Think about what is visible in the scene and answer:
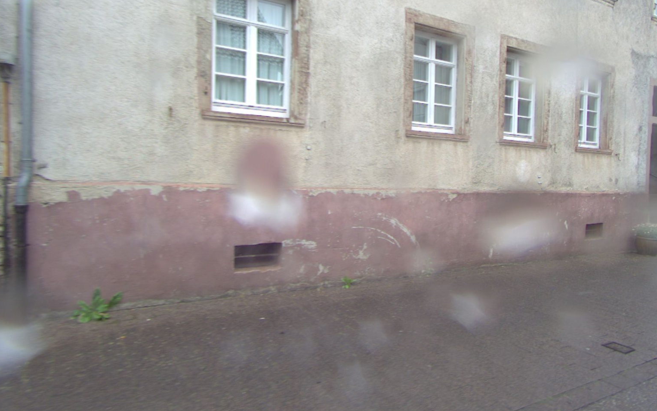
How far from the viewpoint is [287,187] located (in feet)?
16.8

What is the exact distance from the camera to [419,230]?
20.1ft

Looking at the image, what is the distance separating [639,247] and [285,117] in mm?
8039

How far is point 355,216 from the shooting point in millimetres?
5573

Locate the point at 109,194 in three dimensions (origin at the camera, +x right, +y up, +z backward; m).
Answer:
(-2.17, 0.11, -4.20)

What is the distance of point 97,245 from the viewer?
4124 mm

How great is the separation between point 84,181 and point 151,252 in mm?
920

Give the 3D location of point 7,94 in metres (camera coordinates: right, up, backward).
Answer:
(-2.86, 0.95, -3.74)

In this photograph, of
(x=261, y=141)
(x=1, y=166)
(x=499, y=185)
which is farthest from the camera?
(x=499, y=185)

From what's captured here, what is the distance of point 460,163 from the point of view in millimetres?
6562

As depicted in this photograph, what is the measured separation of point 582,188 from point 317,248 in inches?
233

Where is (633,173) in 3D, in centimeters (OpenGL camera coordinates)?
(668, 68, -923)

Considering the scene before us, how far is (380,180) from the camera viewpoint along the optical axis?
230 inches

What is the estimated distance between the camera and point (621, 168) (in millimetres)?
8939

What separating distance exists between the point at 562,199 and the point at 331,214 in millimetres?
4919

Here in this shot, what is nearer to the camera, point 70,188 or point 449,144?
point 70,188

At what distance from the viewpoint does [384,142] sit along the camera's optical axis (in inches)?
230

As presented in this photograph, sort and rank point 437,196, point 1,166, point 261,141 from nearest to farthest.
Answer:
point 1,166 < point 261,141 < point 437,196

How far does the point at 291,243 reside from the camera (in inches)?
203

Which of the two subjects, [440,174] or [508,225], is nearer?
[440,174]

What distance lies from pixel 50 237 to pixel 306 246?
265 cm

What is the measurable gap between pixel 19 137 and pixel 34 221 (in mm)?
731
